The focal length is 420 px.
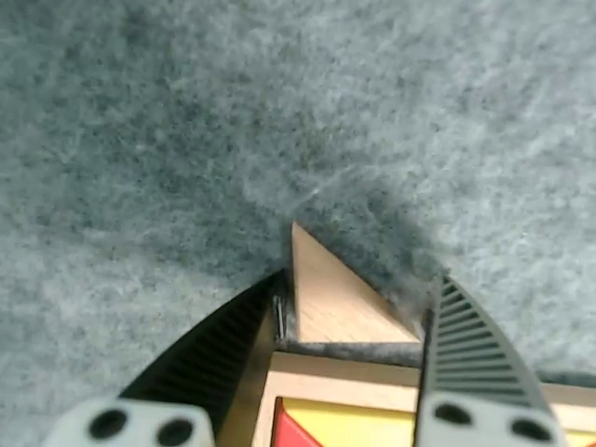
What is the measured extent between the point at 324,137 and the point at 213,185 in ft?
0.103

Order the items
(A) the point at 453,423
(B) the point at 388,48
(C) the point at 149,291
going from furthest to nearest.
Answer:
(C) the point at 149,291
(B) the point at 388,48
(A) the point at 453,423

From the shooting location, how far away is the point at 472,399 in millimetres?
77

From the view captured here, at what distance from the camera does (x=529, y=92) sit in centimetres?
10.2

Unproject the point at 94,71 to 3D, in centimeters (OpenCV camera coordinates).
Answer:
(-4.8, -3.7, 10.0)

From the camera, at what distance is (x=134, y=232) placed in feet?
0.375

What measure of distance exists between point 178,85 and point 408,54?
5.5 centimetres

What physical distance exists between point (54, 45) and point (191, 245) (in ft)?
0.189

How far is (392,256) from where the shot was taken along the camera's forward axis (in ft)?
0.383

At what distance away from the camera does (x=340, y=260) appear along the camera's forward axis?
117 millimetres

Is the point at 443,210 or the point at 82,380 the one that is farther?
the point at 82,380

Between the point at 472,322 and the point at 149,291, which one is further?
the point at 149,291

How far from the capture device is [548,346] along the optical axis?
0.417 feet

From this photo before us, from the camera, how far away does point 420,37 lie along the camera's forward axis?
0.320ft

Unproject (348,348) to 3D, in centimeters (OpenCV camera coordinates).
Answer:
(1.6, 3.7, 12.9)

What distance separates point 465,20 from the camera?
3.79 inches

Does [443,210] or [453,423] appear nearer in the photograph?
[453,423]

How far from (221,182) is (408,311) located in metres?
0.065

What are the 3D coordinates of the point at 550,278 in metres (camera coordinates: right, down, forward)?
(0.072, 0.015, 0.119)

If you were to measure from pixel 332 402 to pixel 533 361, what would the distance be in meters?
0.062

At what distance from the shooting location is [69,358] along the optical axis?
0.130 metres

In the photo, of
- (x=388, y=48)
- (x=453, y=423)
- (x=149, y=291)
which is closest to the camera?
(x=453, y=423)
